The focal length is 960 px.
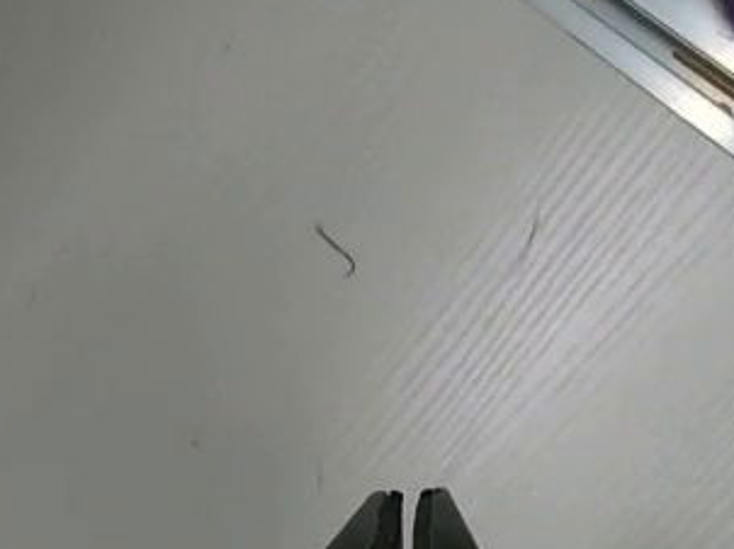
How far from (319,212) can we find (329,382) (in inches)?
2.07

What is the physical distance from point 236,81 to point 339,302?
81 millimetres

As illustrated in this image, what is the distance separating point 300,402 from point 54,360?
0.281 feet

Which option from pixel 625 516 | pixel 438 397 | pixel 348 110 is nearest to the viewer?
pixel 625 516

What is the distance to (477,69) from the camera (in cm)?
29.6

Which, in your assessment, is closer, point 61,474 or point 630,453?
point 630,453

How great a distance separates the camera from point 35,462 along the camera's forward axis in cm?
31.1

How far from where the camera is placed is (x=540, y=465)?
0.264 metres

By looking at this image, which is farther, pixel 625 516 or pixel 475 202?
pixel 475 202

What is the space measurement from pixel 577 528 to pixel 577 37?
143mm

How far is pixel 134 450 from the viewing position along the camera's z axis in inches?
11.88

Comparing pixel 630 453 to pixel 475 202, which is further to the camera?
pixel 475 202

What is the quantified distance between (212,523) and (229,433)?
0.091 ft

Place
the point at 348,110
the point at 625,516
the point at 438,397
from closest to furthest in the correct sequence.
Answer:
1. the point at 625,516
2. the point at 438,397
3. the point at 348,110

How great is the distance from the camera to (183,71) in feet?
1.068

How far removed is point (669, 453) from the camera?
254mm

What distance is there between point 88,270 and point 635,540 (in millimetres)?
191

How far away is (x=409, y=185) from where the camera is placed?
11.57 inches

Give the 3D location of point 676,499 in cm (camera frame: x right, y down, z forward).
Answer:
(8.4, 6.1, 25.1)

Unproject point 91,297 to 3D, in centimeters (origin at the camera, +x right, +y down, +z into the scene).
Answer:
(-8.8, 0.8, 31.8)

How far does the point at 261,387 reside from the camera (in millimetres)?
294

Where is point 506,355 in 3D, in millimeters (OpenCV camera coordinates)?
(40, 24, 274)

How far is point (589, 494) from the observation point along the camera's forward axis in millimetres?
258
